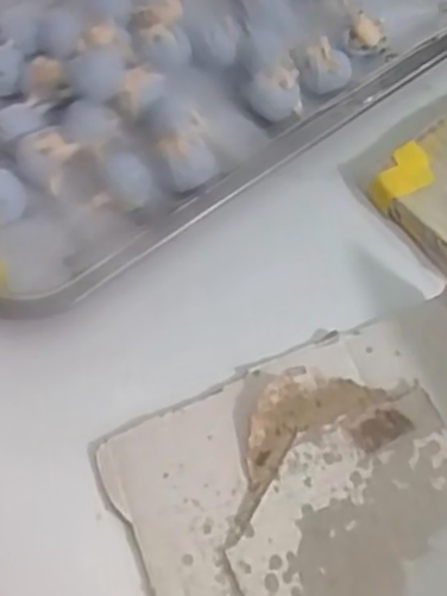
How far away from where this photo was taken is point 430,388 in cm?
36.1

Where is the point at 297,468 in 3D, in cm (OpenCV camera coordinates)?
(3.0, 6.7, 34.7)

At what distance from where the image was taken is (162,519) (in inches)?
13.50

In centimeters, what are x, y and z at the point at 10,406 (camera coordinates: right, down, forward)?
(-9.3, 4.6, 37.4)

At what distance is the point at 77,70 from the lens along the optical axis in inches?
17.00

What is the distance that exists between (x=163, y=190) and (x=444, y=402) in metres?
0.164

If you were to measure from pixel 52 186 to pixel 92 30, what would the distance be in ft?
0.310

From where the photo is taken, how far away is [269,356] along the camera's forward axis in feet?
1.233

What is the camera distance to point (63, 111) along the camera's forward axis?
42.6 centimetres

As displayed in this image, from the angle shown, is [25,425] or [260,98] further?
[260,98]

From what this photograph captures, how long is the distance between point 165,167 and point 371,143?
4.33 inches

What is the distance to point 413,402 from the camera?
35.6cm

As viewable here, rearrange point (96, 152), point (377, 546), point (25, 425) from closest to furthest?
point (377, 546)
point (25, 425)
point (96, 152)

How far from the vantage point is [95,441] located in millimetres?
361

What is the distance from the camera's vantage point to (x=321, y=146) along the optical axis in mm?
417

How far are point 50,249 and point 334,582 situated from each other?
7.83 inches

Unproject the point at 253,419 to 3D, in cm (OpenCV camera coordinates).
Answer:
(1.3, 4.9, 35.7)

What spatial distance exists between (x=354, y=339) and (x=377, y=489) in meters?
0.066

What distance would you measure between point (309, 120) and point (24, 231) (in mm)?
155

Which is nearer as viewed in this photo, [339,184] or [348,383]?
[348,383]

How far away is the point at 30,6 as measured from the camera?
46.8 cm

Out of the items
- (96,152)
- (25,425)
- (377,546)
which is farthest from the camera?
(96,152)

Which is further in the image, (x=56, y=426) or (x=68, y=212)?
(x=68, y=212)
